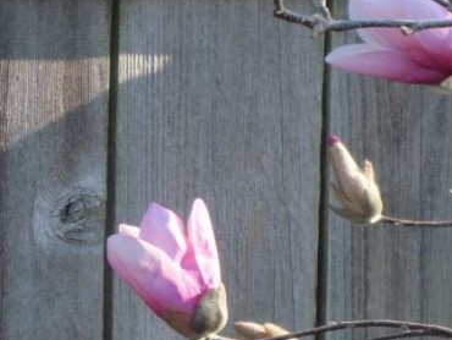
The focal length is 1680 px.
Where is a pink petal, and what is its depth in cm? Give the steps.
Pixel: (384, 65)
Edges: (329, 54), (445, 77)
Span in the image = sqrt((445 - 329)**2 + (77 - 54)**2) = 118 px
Actual span ~ 6.1 cm
Depth = focal length * actual span / span in the image = 1680 * 6.1 / 118 = 86.8 cm
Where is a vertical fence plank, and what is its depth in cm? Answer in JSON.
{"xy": [265, 224], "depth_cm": 120.2}
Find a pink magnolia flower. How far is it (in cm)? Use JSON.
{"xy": [412, 49], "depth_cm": 86.5}
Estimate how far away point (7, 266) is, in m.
1.168
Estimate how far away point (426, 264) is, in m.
1.230
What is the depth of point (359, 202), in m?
0.902
